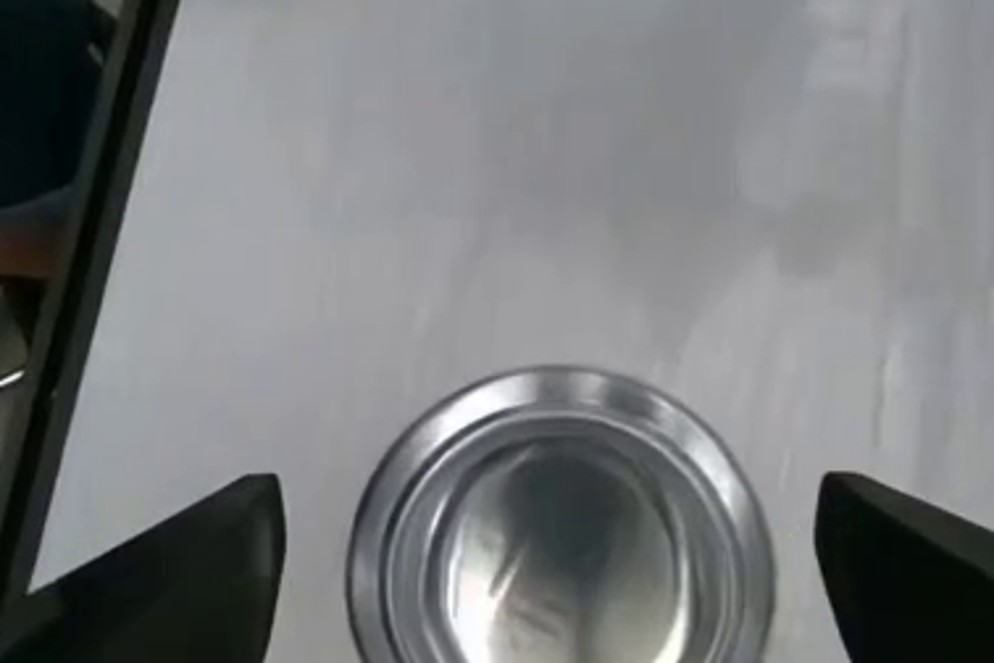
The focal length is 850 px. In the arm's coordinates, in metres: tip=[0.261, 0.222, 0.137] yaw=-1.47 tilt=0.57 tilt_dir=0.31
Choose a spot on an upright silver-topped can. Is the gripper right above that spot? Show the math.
Upright silver-topped can: pixel (561, 574)
Spot straight below the gripper: (563, 521)
Gap right in the picture ≈ 0.000 m
Gap up in the picture ≈ -0.008 m
Picture right, in the arm's axes = (cos(yaw), sin(yaw)) = (cos(-1.47), sin(-1.47)) = (0.101, -0.995)
Picture up, in the arm's axes = (-sin(yaw), cos(yaw)) = (0.995, 0.101)
Move = gap right × picture right + gap up × picture up = 0.000 × (0.101, -0.995) + (-0.008) × (0.995, 0.101) = (-0.008, -0.001) m
Target = tip + move = (0.261, 0.222) + (-0.008, -0.001) = (0.253, 0.221) m
Distance to move = √((-0.008)² + (-0.001)²) = 0.008 m
Lined up (within 0.02 m)? 0.008 < 0.02, so yes
